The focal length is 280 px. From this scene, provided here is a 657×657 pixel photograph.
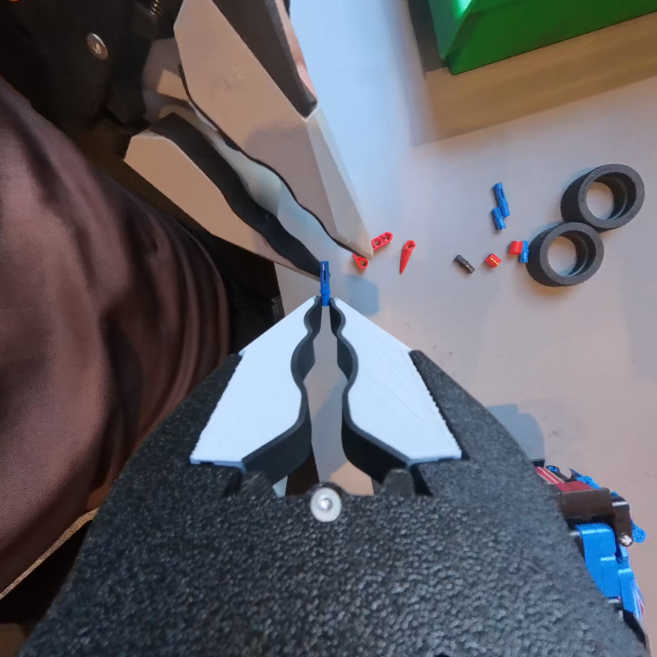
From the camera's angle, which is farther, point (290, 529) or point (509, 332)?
point (509, 332)

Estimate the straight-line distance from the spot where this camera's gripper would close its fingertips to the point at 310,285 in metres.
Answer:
0.061

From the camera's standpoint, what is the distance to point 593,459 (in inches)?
8.19

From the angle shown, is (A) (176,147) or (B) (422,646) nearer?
(B) (422,646)

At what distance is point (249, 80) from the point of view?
8.5cm

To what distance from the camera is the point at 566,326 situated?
0.202 metres

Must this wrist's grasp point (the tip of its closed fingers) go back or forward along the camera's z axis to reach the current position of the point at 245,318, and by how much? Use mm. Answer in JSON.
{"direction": "forward", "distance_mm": 184}

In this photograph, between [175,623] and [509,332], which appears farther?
[509,332]

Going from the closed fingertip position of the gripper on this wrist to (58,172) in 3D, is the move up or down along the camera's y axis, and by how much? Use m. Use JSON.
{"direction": "up", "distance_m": 0.093}

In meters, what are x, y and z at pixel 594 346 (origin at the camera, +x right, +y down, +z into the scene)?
(0.195, 0.013, 0.202)

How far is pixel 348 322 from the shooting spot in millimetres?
114

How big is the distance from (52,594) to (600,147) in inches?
22.69

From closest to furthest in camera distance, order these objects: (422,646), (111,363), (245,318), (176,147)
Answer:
(422,646) < (176,147) < (111,363) < (245,318)

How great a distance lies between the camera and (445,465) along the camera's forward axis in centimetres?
6.3

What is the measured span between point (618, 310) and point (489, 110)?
0.170 metres

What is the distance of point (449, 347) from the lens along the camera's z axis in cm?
20.8

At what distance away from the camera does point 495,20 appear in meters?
0.153

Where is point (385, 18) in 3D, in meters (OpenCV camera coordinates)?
(0.040, -0.217, 0.193)

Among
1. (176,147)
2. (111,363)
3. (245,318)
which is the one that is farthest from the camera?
(245,318)

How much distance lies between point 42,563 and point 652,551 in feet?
1.648

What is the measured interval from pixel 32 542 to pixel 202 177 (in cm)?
23.0

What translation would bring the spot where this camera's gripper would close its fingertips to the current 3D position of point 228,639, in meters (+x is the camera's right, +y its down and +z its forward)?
(-0.013, 0.056, -0.115)

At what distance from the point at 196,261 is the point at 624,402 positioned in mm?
380

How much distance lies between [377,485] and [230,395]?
5.0 centimetres

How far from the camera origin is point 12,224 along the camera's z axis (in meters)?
0.163

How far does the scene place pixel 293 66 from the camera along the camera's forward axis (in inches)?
3.25

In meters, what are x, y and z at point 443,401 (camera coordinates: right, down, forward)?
(0.033, 0.021, 0.079)
